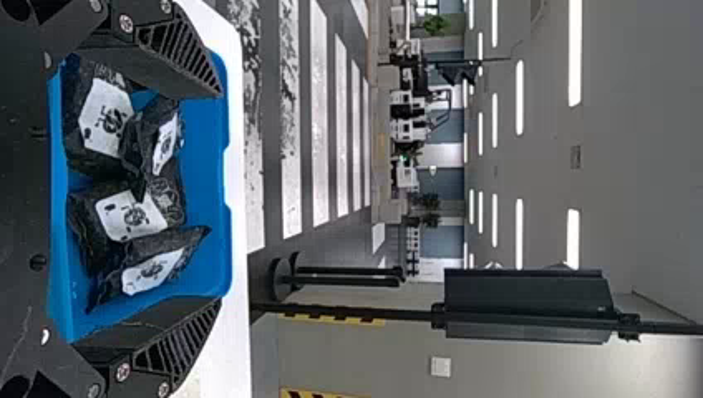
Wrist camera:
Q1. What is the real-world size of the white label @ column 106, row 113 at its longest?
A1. 6.4 centimetres

